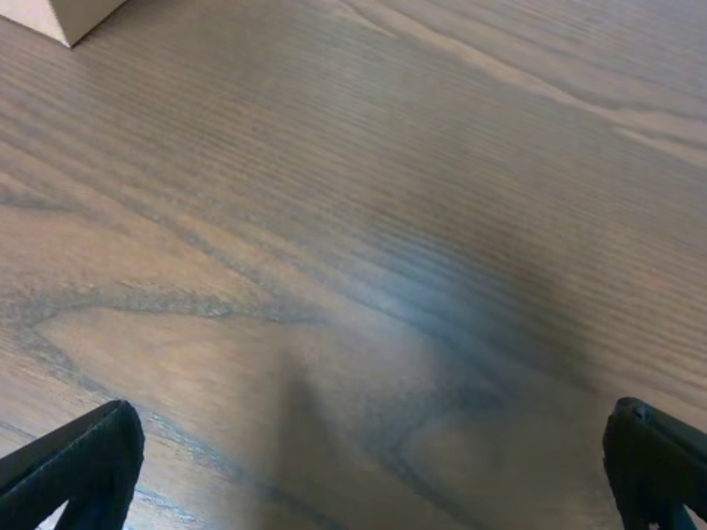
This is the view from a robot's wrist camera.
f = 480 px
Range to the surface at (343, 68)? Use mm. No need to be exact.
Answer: about 261 millimetres
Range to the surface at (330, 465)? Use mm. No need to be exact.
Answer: about 170 millimetres
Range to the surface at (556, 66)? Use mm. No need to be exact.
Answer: about 290 millimetres
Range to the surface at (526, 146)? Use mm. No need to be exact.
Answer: about 255 millimetres
